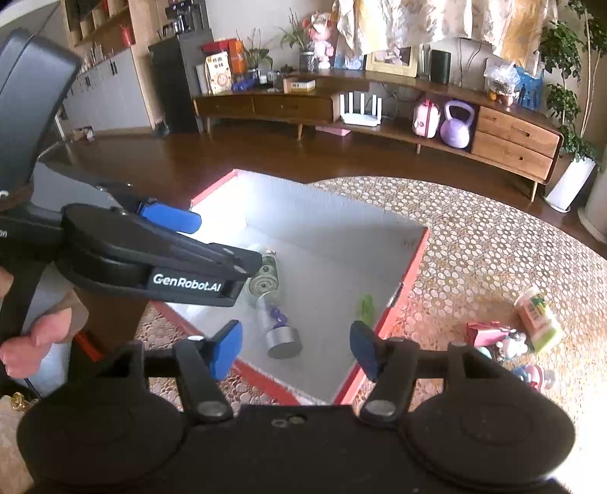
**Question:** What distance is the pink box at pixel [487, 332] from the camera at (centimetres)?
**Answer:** 26.8

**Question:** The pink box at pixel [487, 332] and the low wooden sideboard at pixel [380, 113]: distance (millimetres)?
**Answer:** 1621

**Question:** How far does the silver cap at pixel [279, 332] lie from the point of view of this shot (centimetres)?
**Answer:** 27.9

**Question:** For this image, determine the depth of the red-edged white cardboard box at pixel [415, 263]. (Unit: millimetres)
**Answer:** 250

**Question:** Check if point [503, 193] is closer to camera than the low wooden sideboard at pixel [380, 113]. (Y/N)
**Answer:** Y

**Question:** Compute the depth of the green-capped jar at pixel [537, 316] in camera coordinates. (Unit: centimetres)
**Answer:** 25.6

